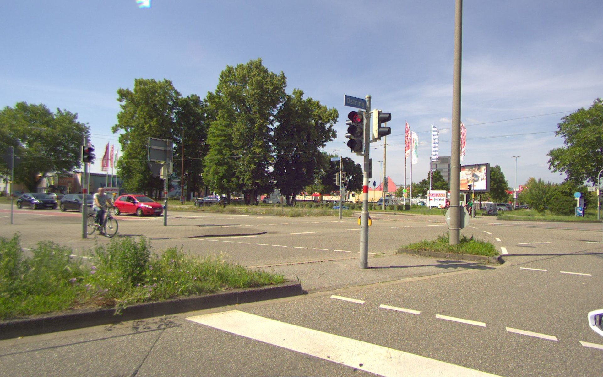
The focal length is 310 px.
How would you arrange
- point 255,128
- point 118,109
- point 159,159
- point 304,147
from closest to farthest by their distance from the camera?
point 159,159 < point 255,128 < point 304,147 < point 118,109

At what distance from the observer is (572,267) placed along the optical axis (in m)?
6.56

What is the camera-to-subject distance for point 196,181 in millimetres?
66445

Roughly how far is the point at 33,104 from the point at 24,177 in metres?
16.9

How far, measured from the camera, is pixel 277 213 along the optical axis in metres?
23.5

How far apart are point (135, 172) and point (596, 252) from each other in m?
65.2

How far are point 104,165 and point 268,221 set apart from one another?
61.4 meters

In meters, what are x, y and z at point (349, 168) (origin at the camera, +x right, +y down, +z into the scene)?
(7.92, -3.72, 53.23)

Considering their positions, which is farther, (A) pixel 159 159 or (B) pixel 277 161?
(B) pixel 277 161

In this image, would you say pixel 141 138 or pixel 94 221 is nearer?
pixel 94 221

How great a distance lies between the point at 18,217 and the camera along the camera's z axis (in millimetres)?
18164

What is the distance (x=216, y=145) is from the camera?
160 ft

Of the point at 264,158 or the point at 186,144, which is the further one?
the point at 186,144

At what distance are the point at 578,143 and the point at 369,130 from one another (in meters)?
42.9

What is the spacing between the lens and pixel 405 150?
139ft

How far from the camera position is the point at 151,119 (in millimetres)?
53669

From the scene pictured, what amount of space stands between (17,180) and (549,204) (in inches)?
4358

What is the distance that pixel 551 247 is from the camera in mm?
9259

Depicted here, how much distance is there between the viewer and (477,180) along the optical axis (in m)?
32.9

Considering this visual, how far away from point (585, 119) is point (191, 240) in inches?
1755

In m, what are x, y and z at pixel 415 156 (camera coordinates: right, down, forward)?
(17.09, -5.01, 47.50)

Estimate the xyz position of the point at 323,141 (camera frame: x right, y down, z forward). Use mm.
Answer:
(3305, -7649, 50353)

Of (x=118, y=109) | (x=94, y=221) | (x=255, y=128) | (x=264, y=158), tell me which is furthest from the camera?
(x=118, y=109)
